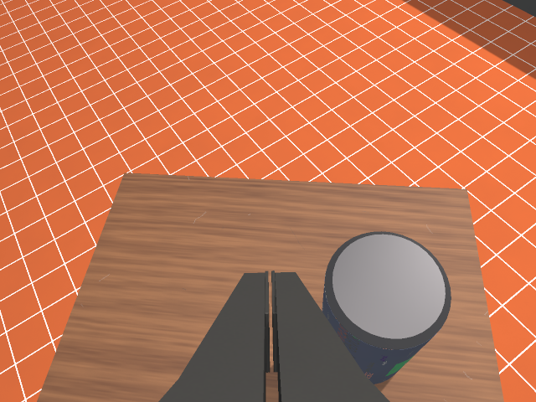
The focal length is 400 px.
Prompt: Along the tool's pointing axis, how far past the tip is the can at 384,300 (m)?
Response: Roughly 0.078 m

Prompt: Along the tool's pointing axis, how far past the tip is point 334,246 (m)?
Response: Roughly 0.228 m

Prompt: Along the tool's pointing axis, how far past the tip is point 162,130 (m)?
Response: Roughly 0.353 m

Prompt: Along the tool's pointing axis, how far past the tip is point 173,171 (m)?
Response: Roughly 0.308 m

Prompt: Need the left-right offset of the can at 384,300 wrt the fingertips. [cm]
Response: Right by 6.0 cm

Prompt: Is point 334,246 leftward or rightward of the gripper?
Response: Right

